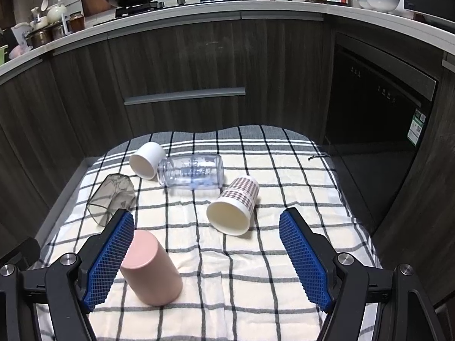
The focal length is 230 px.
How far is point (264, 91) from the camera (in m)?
1.017
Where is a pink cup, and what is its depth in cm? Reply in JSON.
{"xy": [149, 270], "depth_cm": 23.2}
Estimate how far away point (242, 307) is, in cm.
26.1
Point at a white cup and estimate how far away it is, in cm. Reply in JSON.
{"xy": [229, 213], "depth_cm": 35.0}
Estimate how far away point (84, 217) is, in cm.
42.4
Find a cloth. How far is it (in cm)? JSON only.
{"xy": [241, 320], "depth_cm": 24.6}
